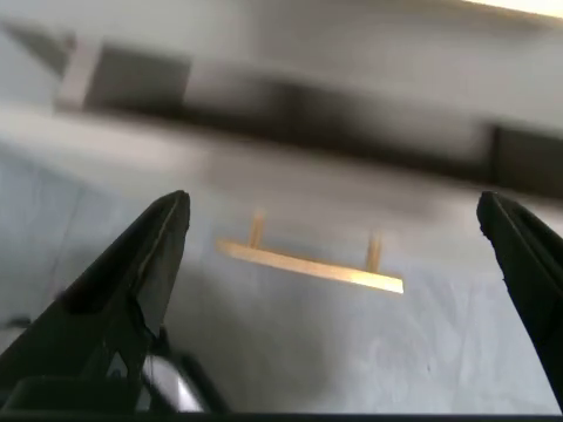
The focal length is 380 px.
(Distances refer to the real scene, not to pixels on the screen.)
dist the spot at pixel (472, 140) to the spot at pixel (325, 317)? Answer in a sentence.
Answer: The spot at pixel (472, 140) and the spot at pixel (325, 317) are 16.4in apart.
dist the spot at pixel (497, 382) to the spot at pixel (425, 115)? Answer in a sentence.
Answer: The spot at pixel (497, 382) and the spot at pixel (425, 115) are 20.5in apart.
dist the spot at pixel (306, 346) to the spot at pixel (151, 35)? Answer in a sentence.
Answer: The spot at pixel (306, 346) and the spot at pixel (151, 35) are 24.4in apart.
